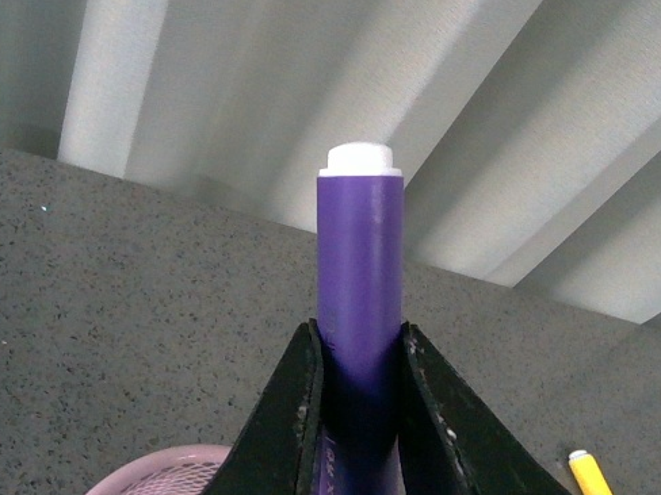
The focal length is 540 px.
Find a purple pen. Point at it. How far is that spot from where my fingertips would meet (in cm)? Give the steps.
Where the fingertips would meet: pixel (352, 346), depth ≈ 10.2 cm
Purple pen: pixel (360, 190), depth ≈ 8.7 cm
Ahead = object depth - fingertip depth = 8.7 - 10.2 = -1.5 cm
Right of the fingertips ≈ 0.0 cm
Down from the fingertips ≈ -2.8 cm
Straight-line distance = √(ahead² + right² + down²) = √((-1.5)² + 0.0² + (-2.8)²) = 3.2 cm
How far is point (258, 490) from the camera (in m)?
0.061
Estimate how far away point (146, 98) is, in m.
0.322
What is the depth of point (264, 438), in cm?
6.9
